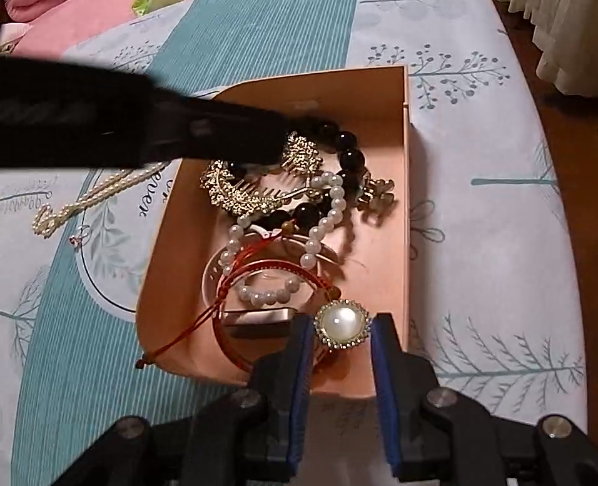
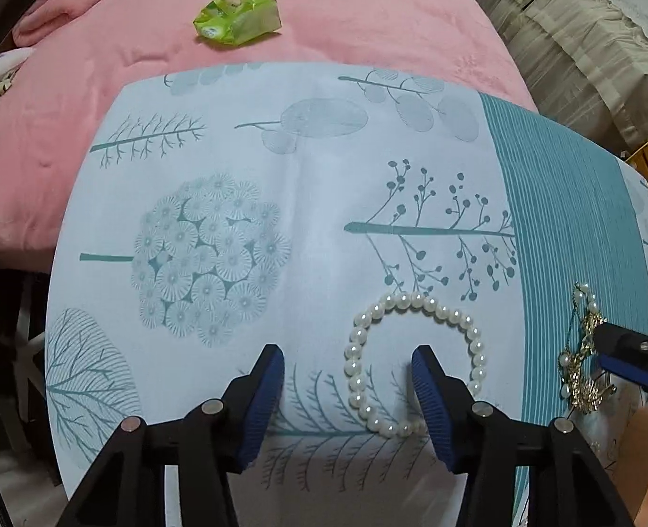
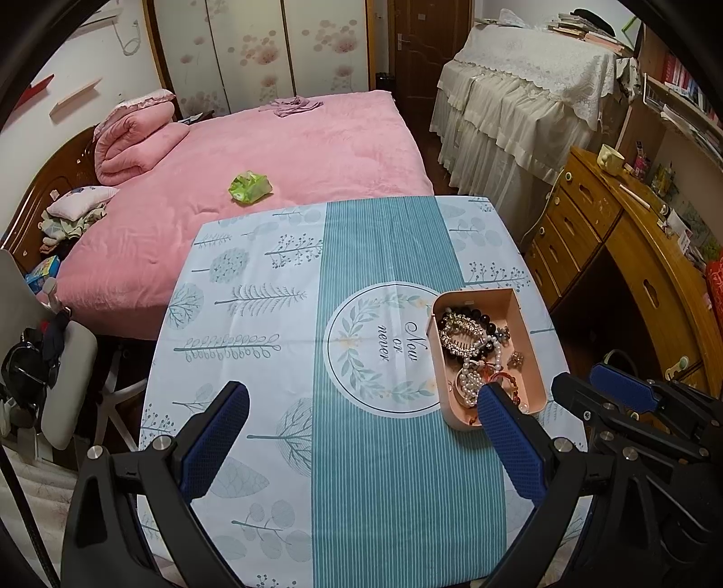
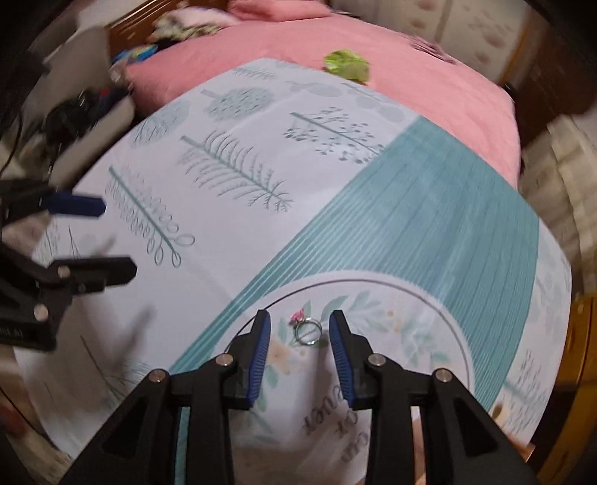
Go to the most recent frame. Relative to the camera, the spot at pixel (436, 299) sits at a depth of 14.8 centimetres.
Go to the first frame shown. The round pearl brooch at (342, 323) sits 12.4 centimetres from the camera.
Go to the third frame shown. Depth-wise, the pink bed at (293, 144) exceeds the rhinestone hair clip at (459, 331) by 67.1 centimetres.
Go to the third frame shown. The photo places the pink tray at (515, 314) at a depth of 34.9 centimetres.
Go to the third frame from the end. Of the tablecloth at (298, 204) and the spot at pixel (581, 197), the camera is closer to the tablecloth at (298, 204).
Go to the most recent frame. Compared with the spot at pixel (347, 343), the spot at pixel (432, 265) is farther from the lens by 6.7 centimetres.
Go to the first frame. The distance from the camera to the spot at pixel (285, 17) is 34.4 centimetres.
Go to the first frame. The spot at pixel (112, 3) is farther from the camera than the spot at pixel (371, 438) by 78.4 centimetres.
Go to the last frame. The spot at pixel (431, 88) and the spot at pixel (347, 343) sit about 83.8 centimetres from each other.
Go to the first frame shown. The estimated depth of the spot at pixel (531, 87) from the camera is 99.5 centimetres.
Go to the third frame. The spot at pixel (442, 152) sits 177.8 centimetres from the camera.
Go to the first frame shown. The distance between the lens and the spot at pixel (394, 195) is 21.7 centimetres.
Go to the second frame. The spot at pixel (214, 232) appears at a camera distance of 14.0 centimetres.
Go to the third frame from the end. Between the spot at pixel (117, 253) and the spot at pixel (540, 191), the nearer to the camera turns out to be the spot at pixel (117, 253).
